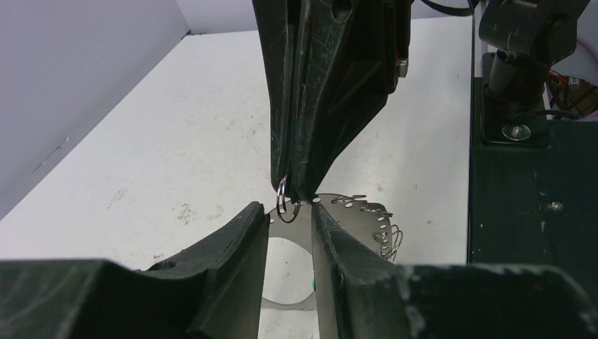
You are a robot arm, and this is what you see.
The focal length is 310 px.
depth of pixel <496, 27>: 33.7 centimeters.
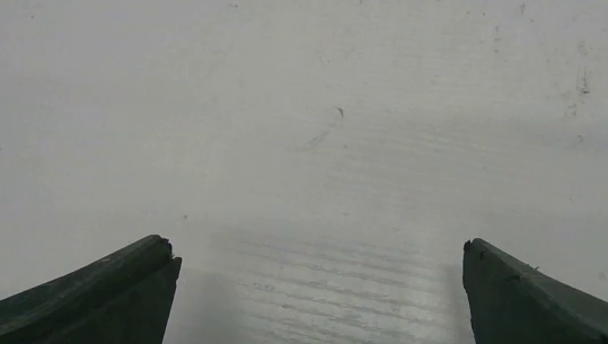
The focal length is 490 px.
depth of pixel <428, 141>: 19.1 centimeters.
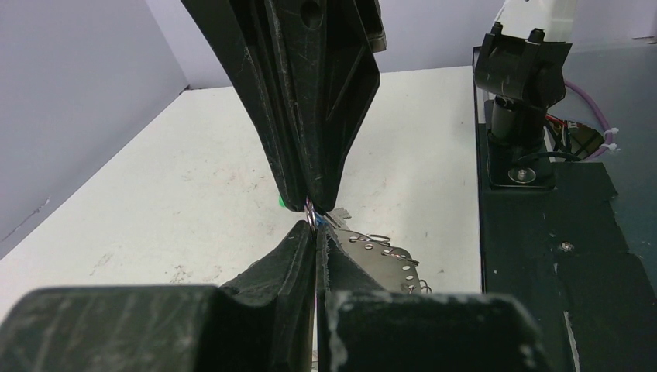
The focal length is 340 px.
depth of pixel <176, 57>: 89.4 centimeters.
